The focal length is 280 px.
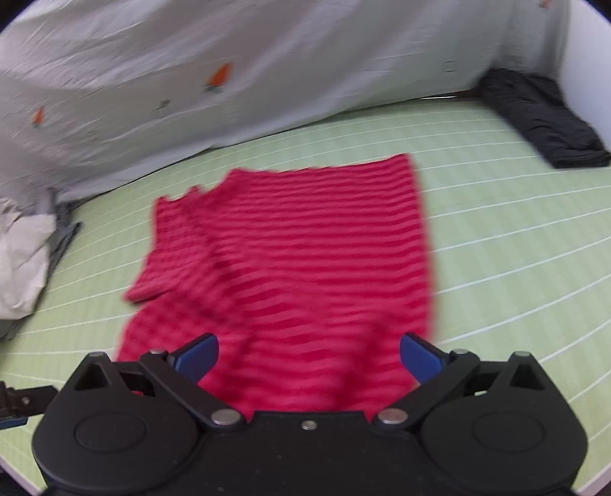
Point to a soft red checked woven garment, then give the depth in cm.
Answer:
(290, 260), 28.7 cm

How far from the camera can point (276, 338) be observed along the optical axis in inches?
9.10

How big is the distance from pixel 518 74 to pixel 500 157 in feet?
0.833

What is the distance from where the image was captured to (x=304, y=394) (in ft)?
0.622

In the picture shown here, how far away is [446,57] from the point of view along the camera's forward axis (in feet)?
1.201

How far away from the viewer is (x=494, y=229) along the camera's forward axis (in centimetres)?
26.5

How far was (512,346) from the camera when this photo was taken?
7.37 inches

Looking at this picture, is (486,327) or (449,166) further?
(449,166)

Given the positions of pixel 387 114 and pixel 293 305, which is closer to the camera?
pixel 293 305

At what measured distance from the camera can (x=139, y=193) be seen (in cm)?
50.0

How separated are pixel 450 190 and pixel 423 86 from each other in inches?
11.03

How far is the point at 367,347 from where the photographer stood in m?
0.202

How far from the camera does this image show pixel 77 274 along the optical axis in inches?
15.29

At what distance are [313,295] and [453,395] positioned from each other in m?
0.188

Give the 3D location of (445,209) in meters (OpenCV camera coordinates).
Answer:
(0.156, -0.063, 0.297)

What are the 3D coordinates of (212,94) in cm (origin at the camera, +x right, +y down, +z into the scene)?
(-17.7, -30.6, 42.4)

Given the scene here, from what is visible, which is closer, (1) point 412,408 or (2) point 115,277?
(1) point 412,408

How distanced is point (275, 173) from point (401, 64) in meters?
0.302
